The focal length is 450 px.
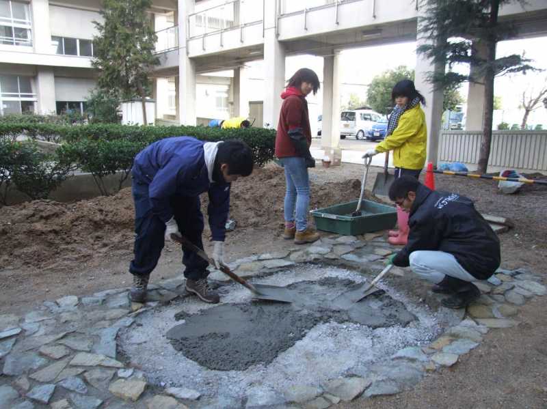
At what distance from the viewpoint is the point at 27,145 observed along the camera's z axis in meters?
5.64

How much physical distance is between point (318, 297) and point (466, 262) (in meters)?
1.13

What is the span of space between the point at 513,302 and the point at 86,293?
323 centimetres

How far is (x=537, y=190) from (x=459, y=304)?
537cm

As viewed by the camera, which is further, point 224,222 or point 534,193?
point 534,193

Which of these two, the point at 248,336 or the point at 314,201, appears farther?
the point at 314,201

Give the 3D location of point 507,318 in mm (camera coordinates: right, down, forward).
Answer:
(1592, 776, 3088)

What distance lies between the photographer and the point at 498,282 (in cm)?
368

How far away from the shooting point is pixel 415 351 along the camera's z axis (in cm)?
267

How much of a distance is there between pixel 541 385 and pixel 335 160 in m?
9.32

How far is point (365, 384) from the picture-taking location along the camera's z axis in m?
2.35

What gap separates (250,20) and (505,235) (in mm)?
12782

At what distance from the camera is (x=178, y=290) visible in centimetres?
360

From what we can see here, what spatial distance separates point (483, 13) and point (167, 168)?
305 inches

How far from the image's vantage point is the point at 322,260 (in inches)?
170

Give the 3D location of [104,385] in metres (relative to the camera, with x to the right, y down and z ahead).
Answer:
(-0.88, 0.94, 2.35)

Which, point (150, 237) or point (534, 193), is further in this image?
point (534, 193)

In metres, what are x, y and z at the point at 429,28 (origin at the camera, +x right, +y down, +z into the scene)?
(2.95, -3.35, 8.62)

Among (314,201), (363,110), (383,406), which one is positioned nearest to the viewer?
(383,406)

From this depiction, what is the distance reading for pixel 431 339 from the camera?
290 centimetres

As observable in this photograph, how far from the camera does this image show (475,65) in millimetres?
8461

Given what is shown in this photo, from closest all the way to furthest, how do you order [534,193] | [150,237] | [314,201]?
[150,237], [314,201], [534,193]

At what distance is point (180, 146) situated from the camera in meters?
2.95
